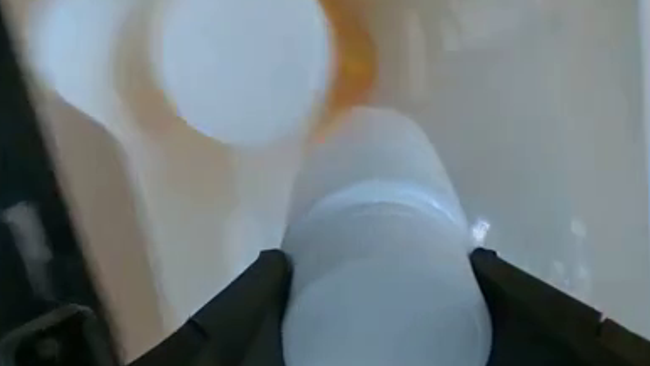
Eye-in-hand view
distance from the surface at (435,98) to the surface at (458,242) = 10.1 cm.
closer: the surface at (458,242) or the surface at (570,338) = The surface at (570,338).
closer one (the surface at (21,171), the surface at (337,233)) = The surface at (337,233).
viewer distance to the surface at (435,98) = 19.1 cm.
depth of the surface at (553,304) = 7.9 cm.
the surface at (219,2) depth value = 13.2 cm.
